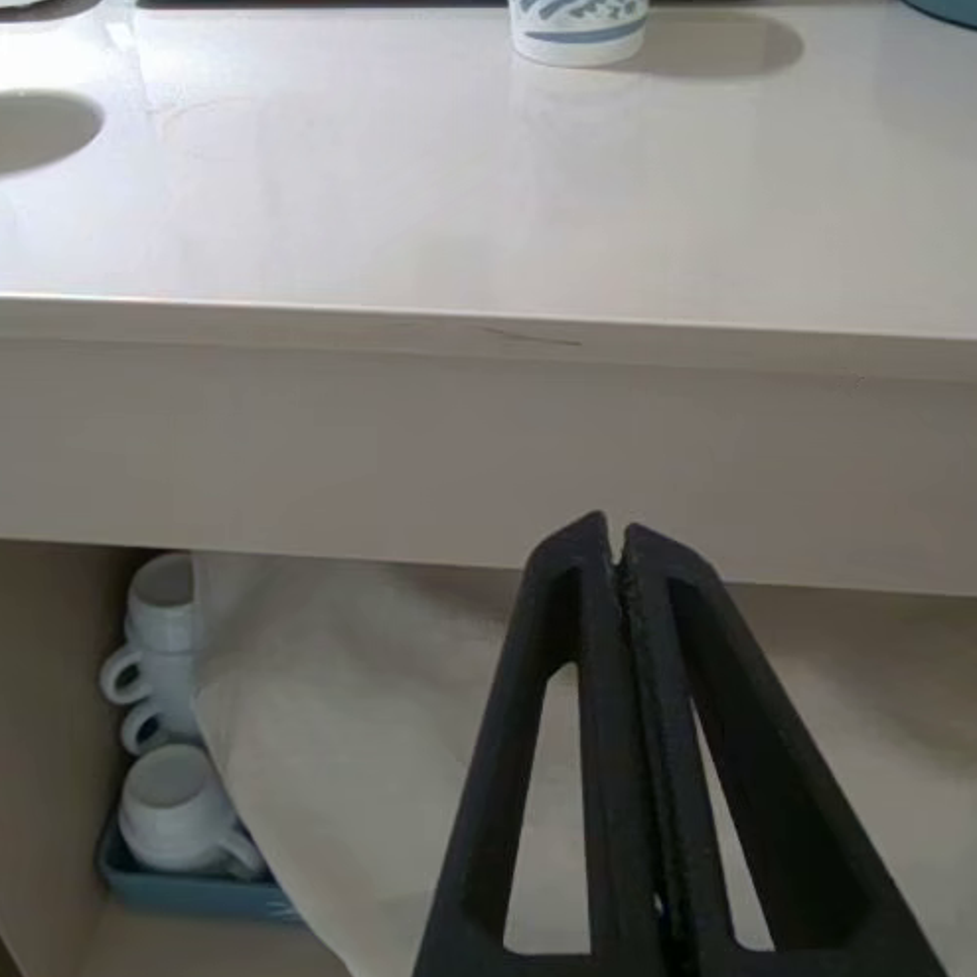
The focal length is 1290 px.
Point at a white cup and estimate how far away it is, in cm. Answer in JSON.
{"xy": [182, 827], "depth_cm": 76.3}
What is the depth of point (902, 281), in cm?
37.7
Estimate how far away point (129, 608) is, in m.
0.765
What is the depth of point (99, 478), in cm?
43.6
